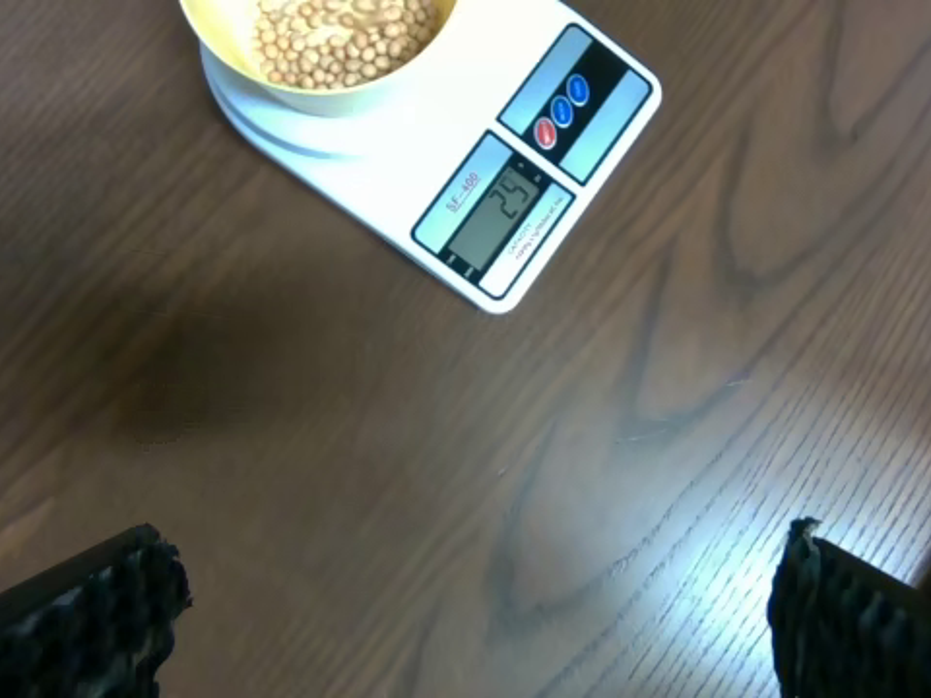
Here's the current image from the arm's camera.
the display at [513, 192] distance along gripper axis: 0.244 m
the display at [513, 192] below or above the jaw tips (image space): above
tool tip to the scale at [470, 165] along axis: 0.247 m
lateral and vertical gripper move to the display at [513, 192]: 0.015 m right, 0.004 m up
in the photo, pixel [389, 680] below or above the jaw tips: below
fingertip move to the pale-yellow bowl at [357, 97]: 0.051 m left, 0.051 m up, 0.207 m forward
